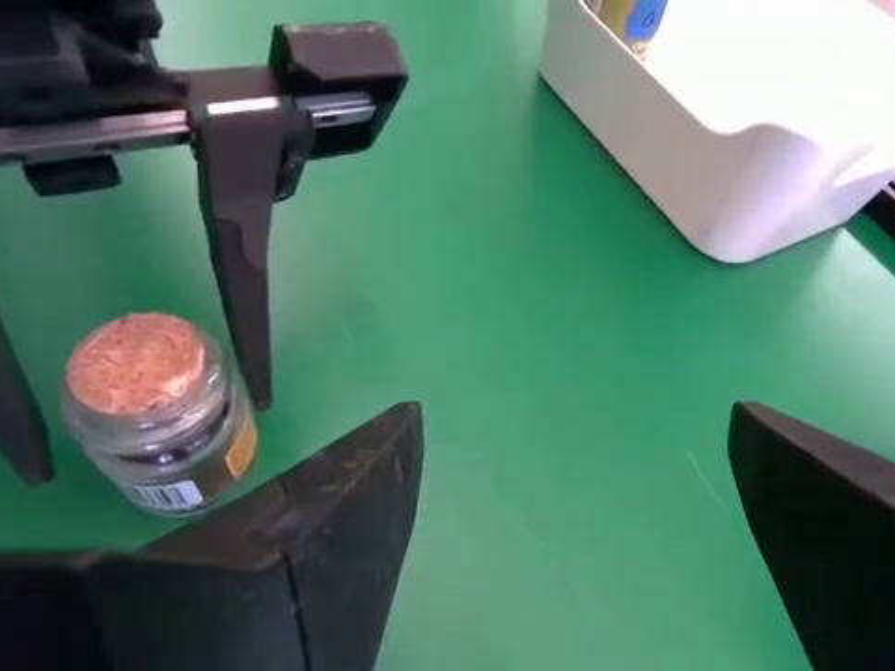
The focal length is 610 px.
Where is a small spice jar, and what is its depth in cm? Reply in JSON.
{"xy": [157, 407], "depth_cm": 14.4}
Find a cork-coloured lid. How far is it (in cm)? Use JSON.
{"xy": [137, 362], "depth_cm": 14.7}
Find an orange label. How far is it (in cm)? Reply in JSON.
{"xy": [241, 455], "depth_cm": 17.2}
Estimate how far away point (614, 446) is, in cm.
23.3
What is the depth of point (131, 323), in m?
0.153
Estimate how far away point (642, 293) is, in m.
0.280
